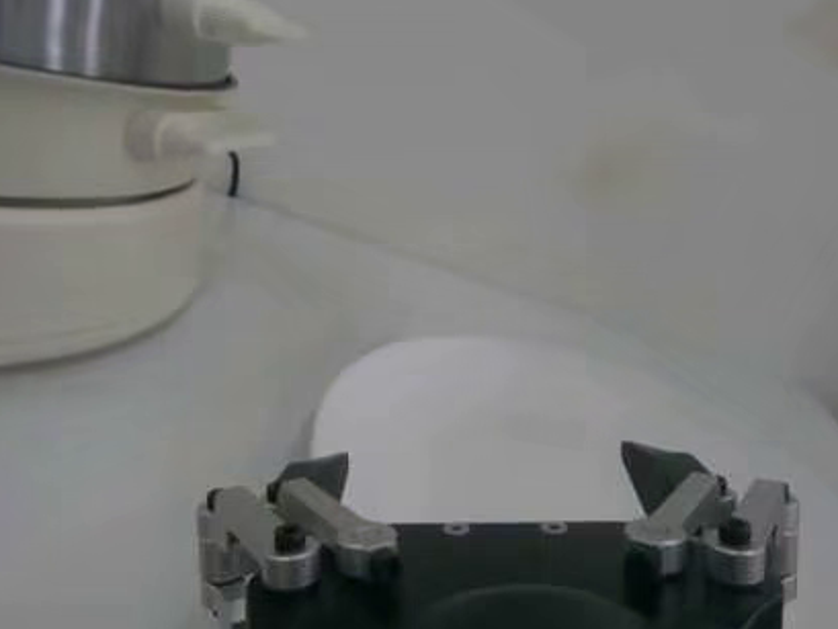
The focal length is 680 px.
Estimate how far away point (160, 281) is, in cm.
38.7
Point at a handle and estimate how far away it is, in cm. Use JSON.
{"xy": [214, 13], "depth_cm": 30.9}
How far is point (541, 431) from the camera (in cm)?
42.7
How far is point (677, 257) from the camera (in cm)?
66.6
